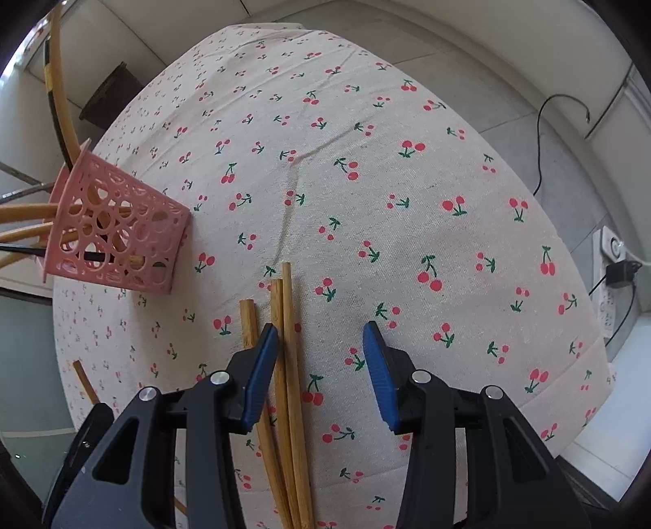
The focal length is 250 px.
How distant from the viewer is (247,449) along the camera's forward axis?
0.124m

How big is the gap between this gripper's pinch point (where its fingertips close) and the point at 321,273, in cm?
3.5

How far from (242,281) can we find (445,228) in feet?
0.391

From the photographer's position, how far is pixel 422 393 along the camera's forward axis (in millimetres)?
66

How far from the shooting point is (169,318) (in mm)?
157

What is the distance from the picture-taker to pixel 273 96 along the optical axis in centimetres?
17.3

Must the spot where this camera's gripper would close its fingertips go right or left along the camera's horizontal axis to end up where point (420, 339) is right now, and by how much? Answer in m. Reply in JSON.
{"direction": "right", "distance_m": 0.048}

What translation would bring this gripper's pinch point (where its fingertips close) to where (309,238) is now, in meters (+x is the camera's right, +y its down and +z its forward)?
(-0.007, -0.054, 0.009)

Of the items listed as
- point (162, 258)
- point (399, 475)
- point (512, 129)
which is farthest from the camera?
point (512, 129)

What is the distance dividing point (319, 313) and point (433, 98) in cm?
16.7

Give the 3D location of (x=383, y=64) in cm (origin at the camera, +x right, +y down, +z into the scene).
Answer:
(5.2, -17.1, 15.4)

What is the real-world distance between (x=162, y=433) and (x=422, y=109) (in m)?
0.216

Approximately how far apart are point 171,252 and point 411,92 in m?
0.210

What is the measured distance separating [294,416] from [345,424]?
0.027m

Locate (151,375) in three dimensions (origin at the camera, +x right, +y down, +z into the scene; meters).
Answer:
(-0.135, 0.085, 0.154)

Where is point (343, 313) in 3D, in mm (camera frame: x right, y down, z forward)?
(11, 22, 127)

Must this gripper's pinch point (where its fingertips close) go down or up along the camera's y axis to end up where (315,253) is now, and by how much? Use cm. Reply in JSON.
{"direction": "up", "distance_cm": 4.5}

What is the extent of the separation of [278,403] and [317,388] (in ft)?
0.077

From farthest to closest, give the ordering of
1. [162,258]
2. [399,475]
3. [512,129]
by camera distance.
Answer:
[512,129] > [162,258] > [399,475]

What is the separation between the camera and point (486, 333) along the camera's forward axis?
105 millimetres

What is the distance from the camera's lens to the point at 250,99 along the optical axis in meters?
0.180

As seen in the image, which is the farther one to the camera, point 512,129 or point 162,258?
point 512,129

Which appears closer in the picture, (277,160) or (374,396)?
(374,396)

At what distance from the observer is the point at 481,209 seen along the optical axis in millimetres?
116

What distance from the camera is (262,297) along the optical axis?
0.140 meters

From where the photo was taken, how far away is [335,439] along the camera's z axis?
0.114 m
